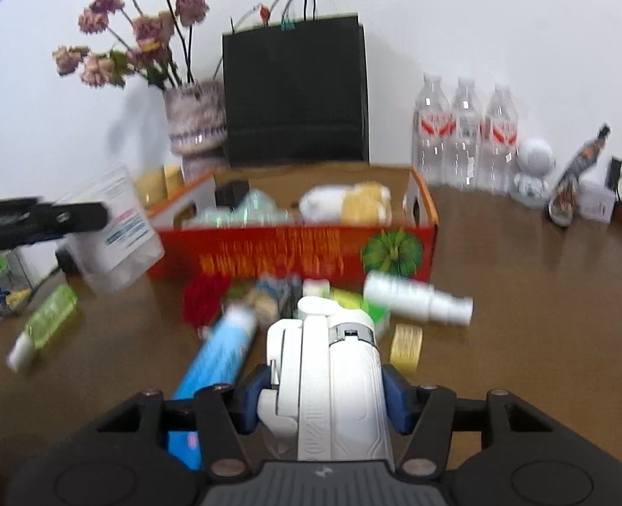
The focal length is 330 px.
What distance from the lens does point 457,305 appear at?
0.251 meters

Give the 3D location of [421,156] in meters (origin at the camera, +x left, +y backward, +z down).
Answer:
(-0.208, -0.582, -0.191)

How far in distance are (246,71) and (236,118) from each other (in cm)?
9.3

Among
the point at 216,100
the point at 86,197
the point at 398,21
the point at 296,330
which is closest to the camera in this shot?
the point at 296,330

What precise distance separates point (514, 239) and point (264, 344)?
36.9 cm

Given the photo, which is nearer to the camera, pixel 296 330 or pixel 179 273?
pixel 296 330

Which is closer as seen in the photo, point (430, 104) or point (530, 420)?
point (530, 420)

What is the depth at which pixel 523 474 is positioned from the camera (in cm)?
4.1

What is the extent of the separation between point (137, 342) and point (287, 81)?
463mm

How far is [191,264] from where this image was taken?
0.340 m

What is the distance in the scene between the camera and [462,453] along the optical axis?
152 millimetres

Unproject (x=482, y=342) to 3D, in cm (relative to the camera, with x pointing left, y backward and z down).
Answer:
(-14.3, -23.7, 7.2)

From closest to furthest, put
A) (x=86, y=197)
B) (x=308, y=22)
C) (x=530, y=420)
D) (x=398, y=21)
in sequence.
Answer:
1. (x=530, y=420)
2. (x=86, y=197)
3. (x=308, y=22)
4. (x=398, y=21)

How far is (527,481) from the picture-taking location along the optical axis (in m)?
0.038

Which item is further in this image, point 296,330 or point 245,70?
point 245,70

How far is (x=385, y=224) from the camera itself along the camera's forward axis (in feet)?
0.912

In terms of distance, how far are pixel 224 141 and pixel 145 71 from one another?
0.240m

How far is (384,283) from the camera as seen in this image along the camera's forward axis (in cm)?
27.6

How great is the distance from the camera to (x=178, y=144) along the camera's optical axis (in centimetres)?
60.0

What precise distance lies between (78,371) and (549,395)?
1.339 feet

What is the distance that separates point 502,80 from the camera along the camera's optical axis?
0.485 meters

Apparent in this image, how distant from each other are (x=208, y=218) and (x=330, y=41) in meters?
0.348

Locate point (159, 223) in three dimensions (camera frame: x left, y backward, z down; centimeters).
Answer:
(19.3, -38.2, -4.2)
